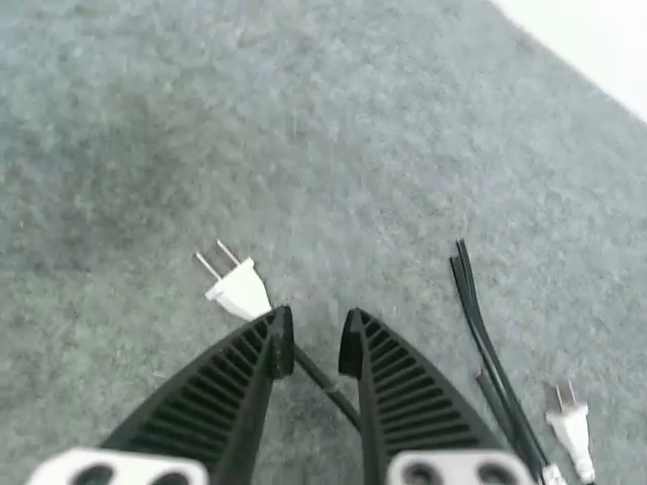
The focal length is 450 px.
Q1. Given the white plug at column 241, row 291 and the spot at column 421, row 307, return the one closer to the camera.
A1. white plug at column 241, row 291

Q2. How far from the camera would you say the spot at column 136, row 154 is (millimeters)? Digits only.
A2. 210

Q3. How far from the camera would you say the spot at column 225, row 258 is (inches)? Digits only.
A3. 8.3

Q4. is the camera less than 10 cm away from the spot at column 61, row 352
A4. No.

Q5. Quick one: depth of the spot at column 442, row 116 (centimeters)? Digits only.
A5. 31.8

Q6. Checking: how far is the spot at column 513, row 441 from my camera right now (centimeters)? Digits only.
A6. 24.3

